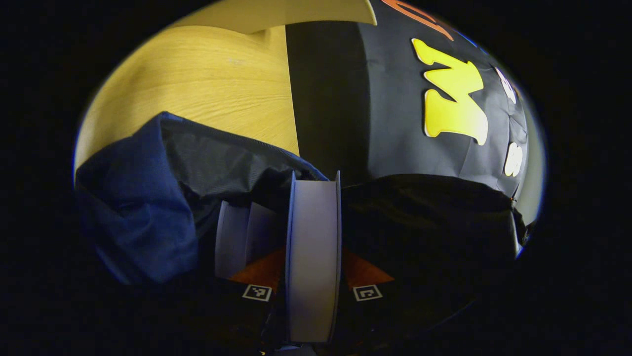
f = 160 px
1. I need the actual distance from the spot at (377, 67) to the spot at (446, 163), not the on-screen one.
13.9 inches
2. What's the distance to the spot at (388, 73) from the camera position?
9.6 inches
3. How far does the camera sit from the spot at (446, 163)?
13.6 inches
4. The spot at (435, 149) — depth?
13.2 inches
5. Camera distance of the spot at (336, 219)?
4.6 inches
6. Need to know if the spot at (377, 67) is further from the camera than the spot at (394, 152). Reply YES or NO.
NO
